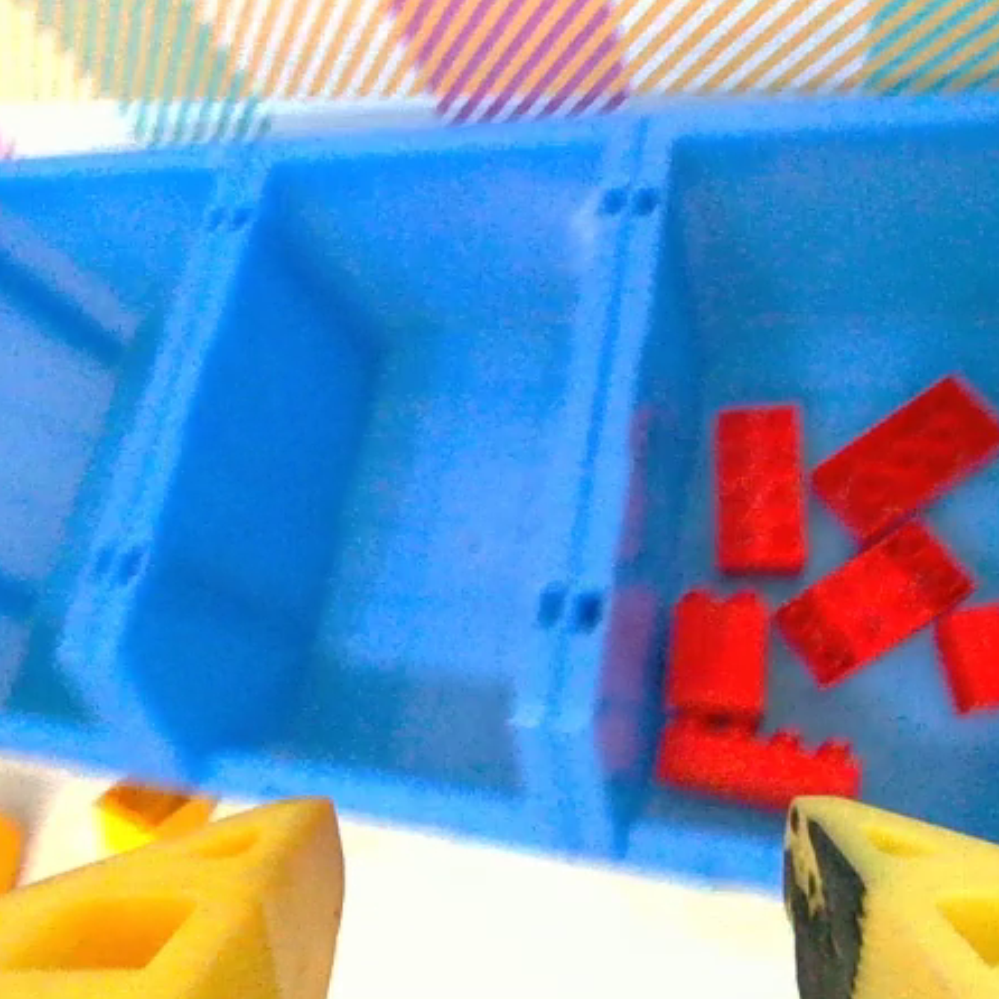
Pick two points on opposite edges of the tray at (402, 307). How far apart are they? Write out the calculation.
True size: about 23.9 cm
Edge pixels: (506, 123), (539, 850)
Apparent size = sqrt((539 - 506)^2 + (850 - 123)^2) = 728 px
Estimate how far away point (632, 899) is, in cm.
31.4
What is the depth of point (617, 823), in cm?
25.7
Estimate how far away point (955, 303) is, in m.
0.328
